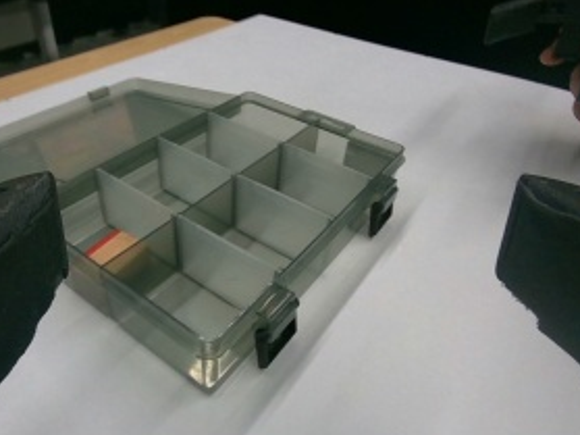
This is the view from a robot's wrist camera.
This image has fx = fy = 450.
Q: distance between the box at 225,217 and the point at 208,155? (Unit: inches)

3.3

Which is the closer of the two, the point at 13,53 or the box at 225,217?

box at 225,217

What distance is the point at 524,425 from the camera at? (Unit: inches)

8.0

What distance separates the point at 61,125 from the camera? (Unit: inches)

13.9

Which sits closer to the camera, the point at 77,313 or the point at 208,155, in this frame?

point at 77,313

